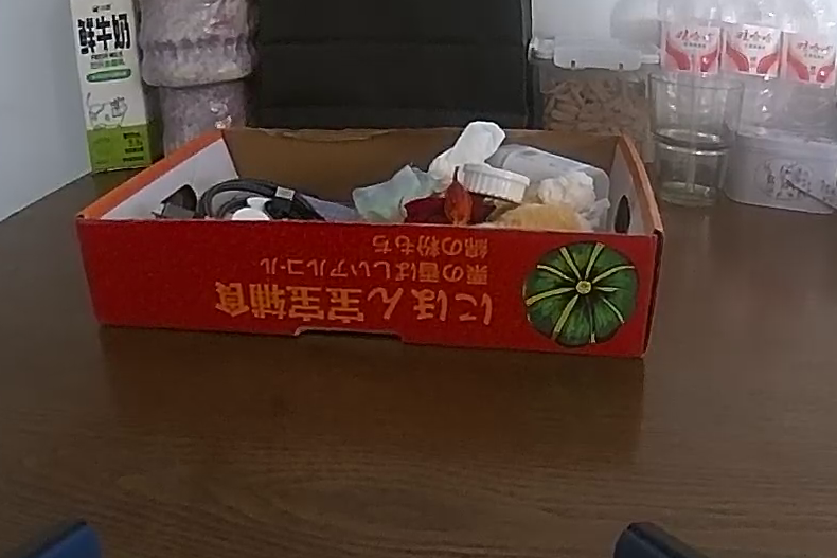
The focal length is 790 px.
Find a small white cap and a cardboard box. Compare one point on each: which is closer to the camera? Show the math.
Small white cap: at (484, 181), depth ≈ 45.7 cm
Cardboard box: at (438, 286), depth ≈ 40.8 cm
Comparison: 40.8 < 45.7
Answer: cardboard box
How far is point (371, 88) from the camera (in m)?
0.713
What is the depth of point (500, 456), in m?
0.336
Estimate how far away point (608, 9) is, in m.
0.719
